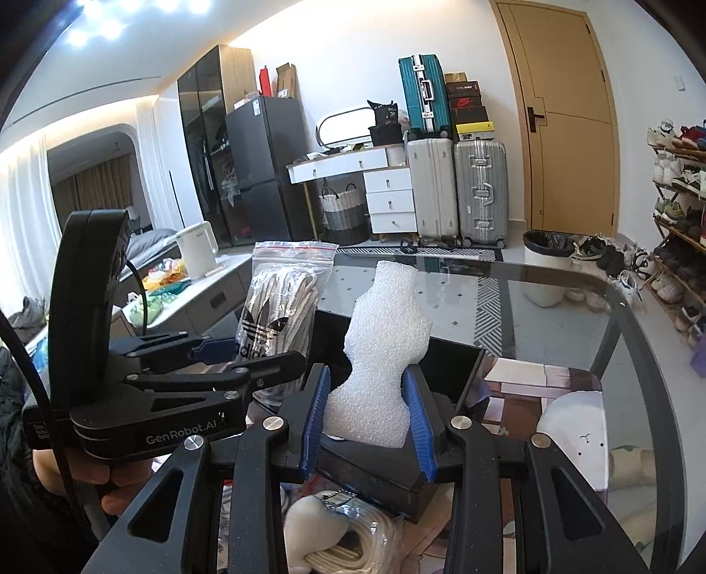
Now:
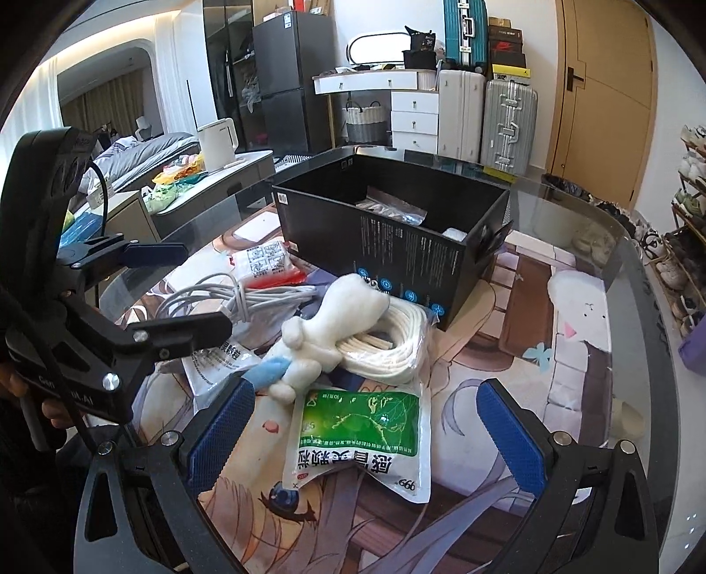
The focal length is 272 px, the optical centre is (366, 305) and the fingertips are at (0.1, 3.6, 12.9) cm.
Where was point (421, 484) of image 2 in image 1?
out of view
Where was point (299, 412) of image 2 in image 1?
out of view
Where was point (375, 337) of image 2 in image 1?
[341, 547]
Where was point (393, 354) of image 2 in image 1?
[358, 567]
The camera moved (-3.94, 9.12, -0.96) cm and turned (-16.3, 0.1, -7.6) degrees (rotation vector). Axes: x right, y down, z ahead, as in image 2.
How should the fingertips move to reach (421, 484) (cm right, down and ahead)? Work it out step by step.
In image 1: out of view, so can't triangulate
Estimated depth ~ 11.0 cm
Right of the camera ~ 2.7 cm
Down from the camera ~ 8.7 cm
Offset = (right, down, depth) - fingertips = (2.7, 8.7, 11.0) - (0.1, 3.6, 12.9) = (2.6, 5.1, -1.9) cm
Is that point where the fingertips would close? no
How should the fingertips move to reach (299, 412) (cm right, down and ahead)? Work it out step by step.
In image 1: out of view, so can't triangulate
Estimated depth ~ 14.2 cm
Right of the camera ~ -3.8 cm
Down from the camera ~ 6.0 cm
Offset = (right, down, depth) - fingertips = (-3.8, 6.0, 14.2) - (0.1, 3.6, 12.9) = (-3.9, 2.4, 1.3) cm
Is that point where the fingertips would close? no
